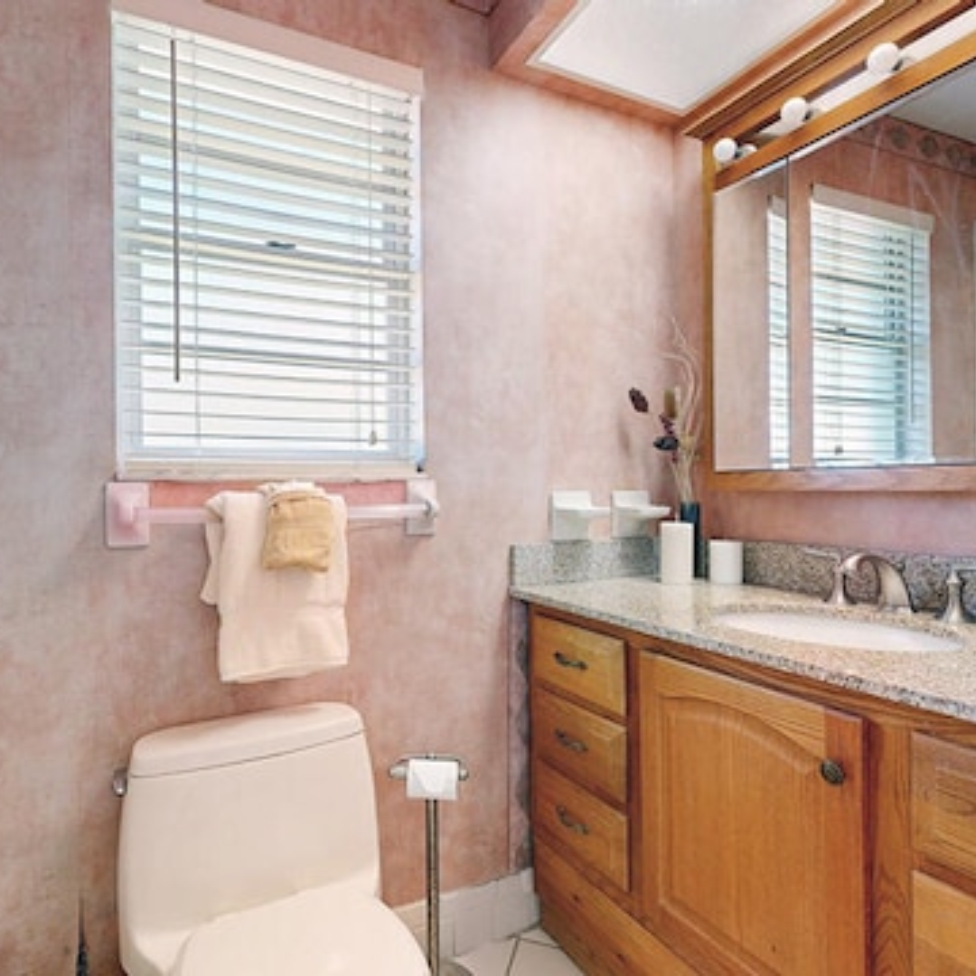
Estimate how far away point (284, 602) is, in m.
1.350
